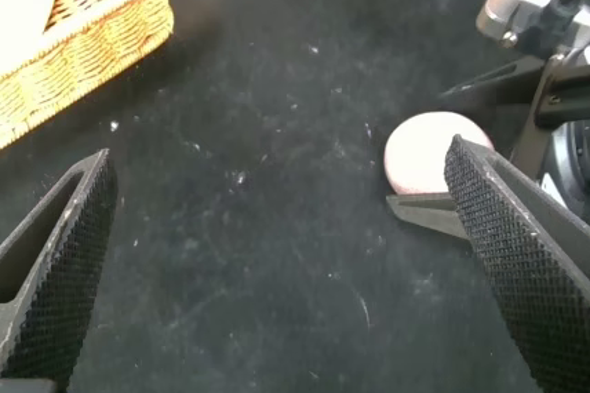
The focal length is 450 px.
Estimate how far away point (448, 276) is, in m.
0.292
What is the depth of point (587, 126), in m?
0.212
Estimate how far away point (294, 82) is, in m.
0.328
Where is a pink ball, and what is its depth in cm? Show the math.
Position in the image: (421, 139)
Edge pixels: (392, 186), (466, 118)
Apparent span = sqrt((466 - 392)^2 + (186 - 118)^2) = 100 px
True span ≈ 6.6 cm
Distance from the camera = focal length * true span / apparent span = 450 * 6.6 / 100 = 29.7 cm
